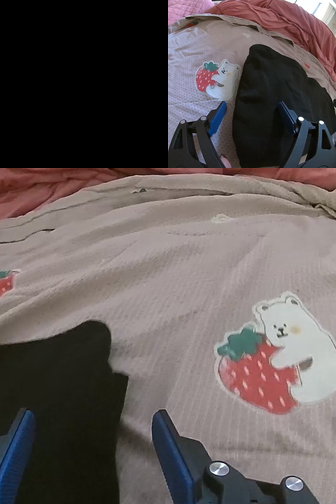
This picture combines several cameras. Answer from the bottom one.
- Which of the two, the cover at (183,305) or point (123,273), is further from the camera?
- Point (123,273)
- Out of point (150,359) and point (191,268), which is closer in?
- Point (150,359)
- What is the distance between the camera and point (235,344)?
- 18.3 cm
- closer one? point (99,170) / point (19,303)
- Point (19,303)
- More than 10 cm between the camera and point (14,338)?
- Yes
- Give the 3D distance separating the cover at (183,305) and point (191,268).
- 5.1 cm
